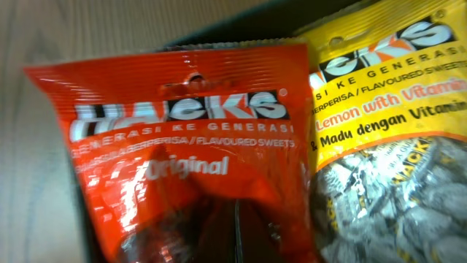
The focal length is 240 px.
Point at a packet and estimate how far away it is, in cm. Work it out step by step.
Location: (182, 120)
Opposite edges: (74, 165), (305, 153)
Apparent span = sqrt((305 - 74)^2 + (165 - 153)^2) = 231 px
Actual span: about 9.0 cm
Distance = focal length * actual span / apparent span = 240 * 9.0 / 231 = 9.4 cm
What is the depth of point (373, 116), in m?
0.095
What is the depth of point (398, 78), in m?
0.096
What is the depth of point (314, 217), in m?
0.103
